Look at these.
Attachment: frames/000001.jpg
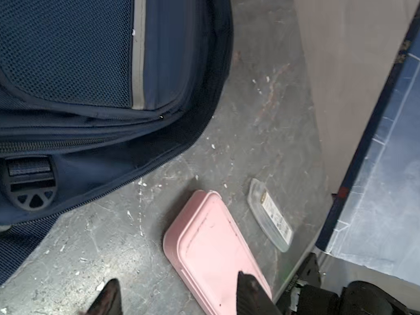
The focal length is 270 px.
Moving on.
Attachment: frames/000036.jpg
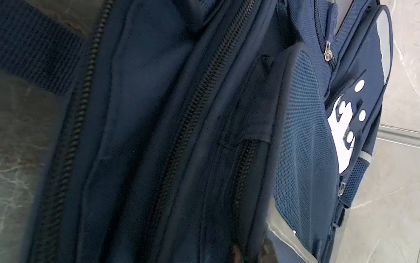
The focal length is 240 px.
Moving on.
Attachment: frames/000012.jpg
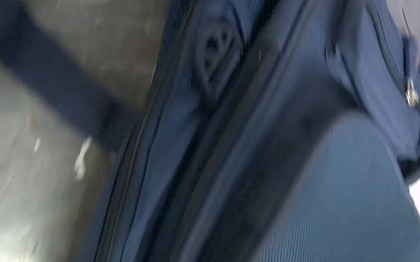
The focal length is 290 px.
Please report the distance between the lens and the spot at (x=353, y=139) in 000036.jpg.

27.0 centimeters.

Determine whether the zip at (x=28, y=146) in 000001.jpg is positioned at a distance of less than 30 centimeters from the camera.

Yes.

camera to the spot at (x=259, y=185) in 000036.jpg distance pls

8.7 centimeters.

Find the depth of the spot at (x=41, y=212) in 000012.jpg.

16.2 centimeters.

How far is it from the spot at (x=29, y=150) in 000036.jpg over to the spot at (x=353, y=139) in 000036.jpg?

30.1 centimeters.

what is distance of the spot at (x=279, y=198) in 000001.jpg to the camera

50.1 centimeters.

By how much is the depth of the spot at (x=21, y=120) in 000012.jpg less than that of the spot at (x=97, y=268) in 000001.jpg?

9.4 centimeters.

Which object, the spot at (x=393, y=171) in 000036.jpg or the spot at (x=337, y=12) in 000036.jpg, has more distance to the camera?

The spot at (x=393, y=171) in 000036.jpg.

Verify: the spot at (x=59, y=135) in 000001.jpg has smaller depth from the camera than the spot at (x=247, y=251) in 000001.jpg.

Yes.

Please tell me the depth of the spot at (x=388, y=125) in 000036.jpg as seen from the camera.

61.1 centimeters.

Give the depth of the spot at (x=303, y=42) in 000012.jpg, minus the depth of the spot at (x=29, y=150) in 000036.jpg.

2.5 centimeters.

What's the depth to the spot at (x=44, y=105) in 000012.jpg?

15.4 centimeters.

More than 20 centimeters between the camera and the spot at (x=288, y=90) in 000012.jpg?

No.

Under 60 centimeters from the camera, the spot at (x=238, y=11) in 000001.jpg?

Yes.

